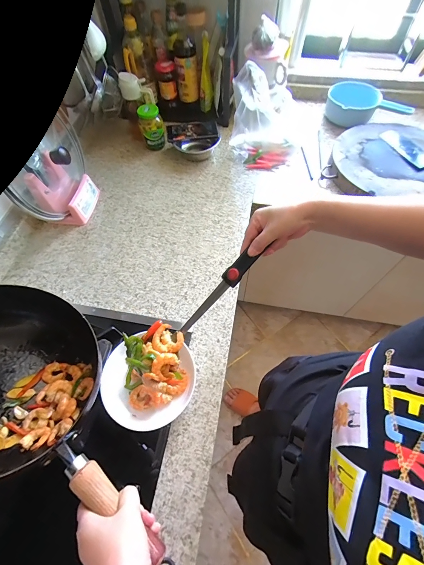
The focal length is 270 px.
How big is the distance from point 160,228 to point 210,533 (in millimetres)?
1168

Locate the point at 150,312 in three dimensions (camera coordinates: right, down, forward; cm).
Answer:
(-14.1, 6.9, 61.5)

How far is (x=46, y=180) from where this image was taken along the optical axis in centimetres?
72.7

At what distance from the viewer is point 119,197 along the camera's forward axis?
79.1 centimetres

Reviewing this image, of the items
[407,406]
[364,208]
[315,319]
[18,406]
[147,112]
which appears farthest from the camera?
[315,319]

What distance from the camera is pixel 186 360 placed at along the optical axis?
51.6 centimetres

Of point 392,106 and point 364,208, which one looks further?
point 392,106

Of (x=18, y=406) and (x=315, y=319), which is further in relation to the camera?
(x=315, y=319)

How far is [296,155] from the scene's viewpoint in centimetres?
83.6

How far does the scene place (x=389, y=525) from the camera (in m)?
0.16

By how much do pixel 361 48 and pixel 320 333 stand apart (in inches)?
45.65

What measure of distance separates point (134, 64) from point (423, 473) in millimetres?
1134

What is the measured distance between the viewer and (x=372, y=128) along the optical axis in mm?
863

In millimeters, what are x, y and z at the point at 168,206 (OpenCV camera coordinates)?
(-126, -217, 766)

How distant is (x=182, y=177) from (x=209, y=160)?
4.58 inches

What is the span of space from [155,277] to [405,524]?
1.901 feet

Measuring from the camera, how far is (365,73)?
1.04m

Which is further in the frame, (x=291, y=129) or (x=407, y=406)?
(x=291, y=129)

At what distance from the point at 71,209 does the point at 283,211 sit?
57.7 centimetres

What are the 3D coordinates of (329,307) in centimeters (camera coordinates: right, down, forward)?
(58.3, 12.3, 133.1)

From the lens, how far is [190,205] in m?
0.77

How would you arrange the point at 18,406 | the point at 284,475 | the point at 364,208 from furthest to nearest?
the point at 18,406 > the point at 364,208 > the point at 284,475

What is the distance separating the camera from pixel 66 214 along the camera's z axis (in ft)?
2.36
